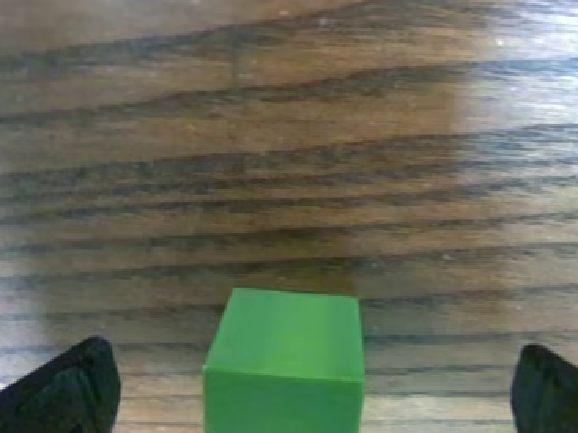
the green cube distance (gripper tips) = 0.019 meters
